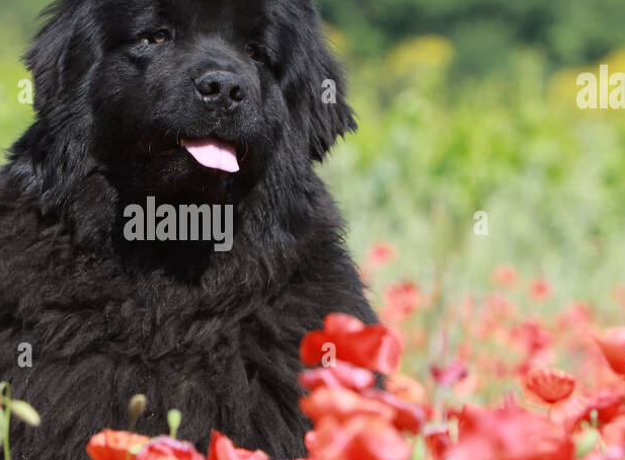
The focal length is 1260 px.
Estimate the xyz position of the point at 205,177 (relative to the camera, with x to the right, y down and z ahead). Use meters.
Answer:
(-0.29, -0.14, 3.40)

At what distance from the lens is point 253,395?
3.23 m

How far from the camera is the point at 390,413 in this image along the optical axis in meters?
1.72

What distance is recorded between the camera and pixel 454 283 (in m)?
6.53

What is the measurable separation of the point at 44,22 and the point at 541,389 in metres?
2.23

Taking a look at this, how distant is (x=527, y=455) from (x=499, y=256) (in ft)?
19.8

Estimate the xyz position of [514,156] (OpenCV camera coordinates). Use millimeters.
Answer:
(1597, -583, 10338)

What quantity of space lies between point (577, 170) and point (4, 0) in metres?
35.9

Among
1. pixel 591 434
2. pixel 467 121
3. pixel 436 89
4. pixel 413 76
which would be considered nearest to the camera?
pixel 591 434

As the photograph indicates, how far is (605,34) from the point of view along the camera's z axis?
177 ft

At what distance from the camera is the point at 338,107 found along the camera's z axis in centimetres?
397

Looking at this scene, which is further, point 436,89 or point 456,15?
point 456,15

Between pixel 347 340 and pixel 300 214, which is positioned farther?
pixel 300 214

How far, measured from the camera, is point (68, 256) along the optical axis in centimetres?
341

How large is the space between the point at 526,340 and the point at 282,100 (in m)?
0.99

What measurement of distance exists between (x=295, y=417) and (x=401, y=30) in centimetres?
5149

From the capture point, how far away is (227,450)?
1.91m

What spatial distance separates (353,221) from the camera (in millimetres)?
8173

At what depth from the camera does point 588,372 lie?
5.28 m

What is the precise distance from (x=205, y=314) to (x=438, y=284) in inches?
101

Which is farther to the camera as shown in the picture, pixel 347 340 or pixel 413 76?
pixel 413 76

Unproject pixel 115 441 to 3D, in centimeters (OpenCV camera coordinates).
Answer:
(-30, 32, 191)

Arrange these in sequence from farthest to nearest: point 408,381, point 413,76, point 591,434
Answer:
1. point 413,76
2. point 408,381
3. point 591,434
